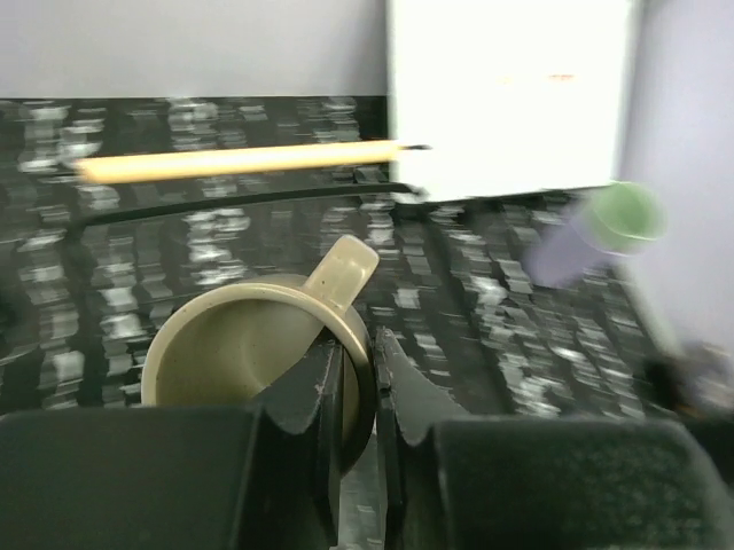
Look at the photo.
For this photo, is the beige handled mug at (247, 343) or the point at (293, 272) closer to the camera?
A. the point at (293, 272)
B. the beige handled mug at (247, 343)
B
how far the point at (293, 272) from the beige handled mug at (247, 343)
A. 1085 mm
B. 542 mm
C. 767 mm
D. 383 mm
D
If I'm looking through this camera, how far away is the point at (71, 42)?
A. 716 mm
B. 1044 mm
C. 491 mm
C
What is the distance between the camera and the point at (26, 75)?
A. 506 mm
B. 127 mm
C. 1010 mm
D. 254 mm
A
